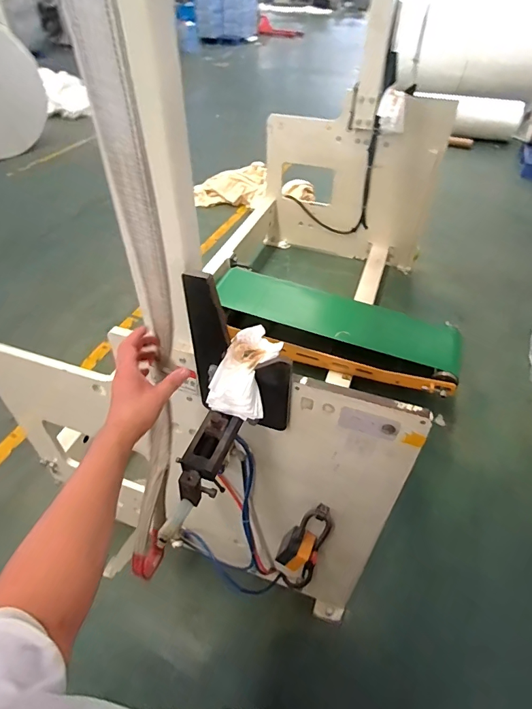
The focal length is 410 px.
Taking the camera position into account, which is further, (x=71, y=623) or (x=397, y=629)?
(x=397, y=629)

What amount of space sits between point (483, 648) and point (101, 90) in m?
1.949

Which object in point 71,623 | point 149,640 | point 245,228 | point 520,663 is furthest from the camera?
point 245,228

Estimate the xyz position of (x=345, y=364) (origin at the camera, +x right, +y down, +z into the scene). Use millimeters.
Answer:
(404, 50, 2100)

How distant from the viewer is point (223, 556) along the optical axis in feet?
4.921

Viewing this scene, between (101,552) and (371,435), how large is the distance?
50.3 centimetres

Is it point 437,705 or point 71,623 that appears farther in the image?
point 437,705

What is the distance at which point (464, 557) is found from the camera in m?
1.562

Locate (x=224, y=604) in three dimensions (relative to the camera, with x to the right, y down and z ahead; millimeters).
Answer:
(-161, 978, 1614)

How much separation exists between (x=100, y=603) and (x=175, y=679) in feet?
1.314

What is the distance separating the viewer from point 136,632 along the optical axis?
159.8 cm

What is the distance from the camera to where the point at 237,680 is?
1.515 metres

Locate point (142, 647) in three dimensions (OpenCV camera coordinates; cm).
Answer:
(-47.5, 112.8, 158.8)

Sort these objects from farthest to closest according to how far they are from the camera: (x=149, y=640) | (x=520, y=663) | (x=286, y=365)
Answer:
1. (x=149, y=640)
2. (x=520, y=663)
3. (x=286, y=365)

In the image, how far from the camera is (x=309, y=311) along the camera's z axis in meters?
2.208

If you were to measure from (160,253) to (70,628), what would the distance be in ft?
1.465

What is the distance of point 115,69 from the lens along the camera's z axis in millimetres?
382

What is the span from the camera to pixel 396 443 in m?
0.787

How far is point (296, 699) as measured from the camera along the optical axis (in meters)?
1.452

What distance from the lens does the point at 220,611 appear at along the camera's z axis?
5.284ft

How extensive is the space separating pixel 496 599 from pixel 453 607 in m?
0.156

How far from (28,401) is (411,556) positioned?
1.662 m

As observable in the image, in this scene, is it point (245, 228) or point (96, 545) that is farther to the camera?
point (245, 228)
